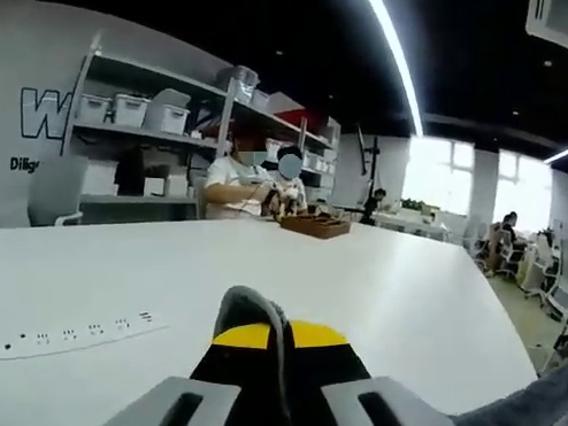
Is the point at column 138, row 154 or is the point at column 422, row 57 the farther one from the camera?
A: the point at column 138, row 154 B: the point at column 422, row 57
=> B: the point at column 422, row 57
Which is at a greater distance from the camera, the point at column 367, row 249 or the point at column 222, row 193?
A: the point at column 367, row 249 B: the point at column 222, row 193
=> B: the point at column 222, row 193
If I drew a straight line from the point at column 222, row 193 to the point at column 422, row 57, how long would it be?
A: 3.11 m B: 2.08 m
=> A: 3.11 m
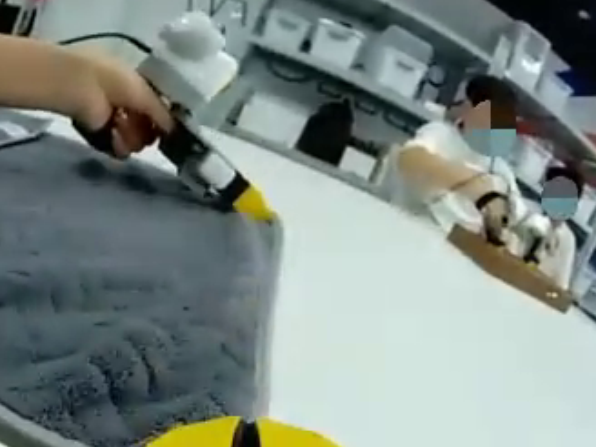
Is the point at column 538, row 400 or is the grey towel located at column 48, row 282 the farther one from the camera?
A: the grey towel located at column 48, row 282 B: the point at column 538, row 400
=> B: the point at column 538, row 400
Which is at a greater distance from the camera, the point at column 99, row 438 or the point at column 329, row 131?
A: the point at column 329, row 131 B: the point at column 99, row 438
=> A: the point at column 329, row 131
If I drew a straight line from the grey towel located at column 48, row 282 to the point at column 515, row 286, how long would it be?
A: 0.90 m B: 4.03 m C: 1.91 m
=> A: 0.90 m
